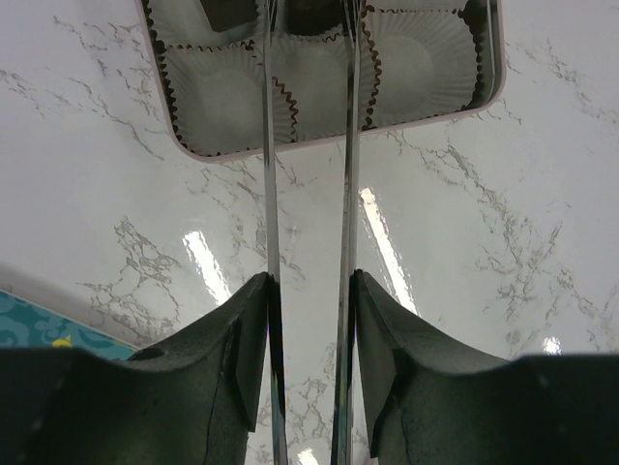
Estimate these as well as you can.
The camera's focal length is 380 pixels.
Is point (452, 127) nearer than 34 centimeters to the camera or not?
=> Yes.
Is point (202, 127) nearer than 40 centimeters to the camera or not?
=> Yes.
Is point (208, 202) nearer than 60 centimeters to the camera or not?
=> Yes.
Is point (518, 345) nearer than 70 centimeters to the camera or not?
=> Yes.
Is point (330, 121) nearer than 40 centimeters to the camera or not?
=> Yes.
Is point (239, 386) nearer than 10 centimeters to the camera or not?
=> Yes.
